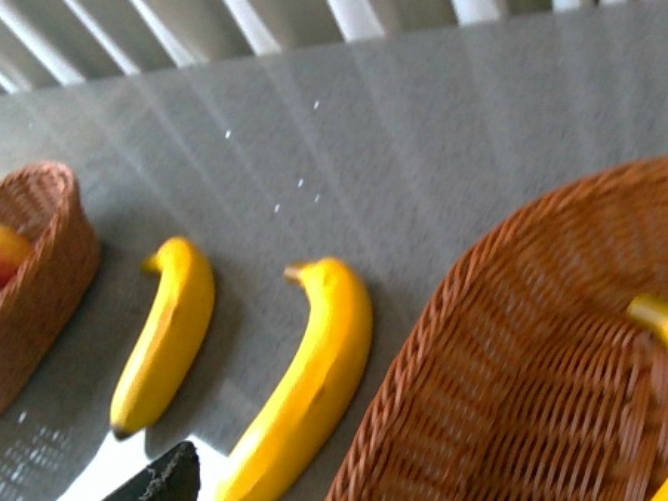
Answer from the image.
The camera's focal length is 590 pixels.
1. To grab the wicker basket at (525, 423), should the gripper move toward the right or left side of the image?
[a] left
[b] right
[b]
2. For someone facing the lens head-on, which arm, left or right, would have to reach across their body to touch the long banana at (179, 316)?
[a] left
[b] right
[a]
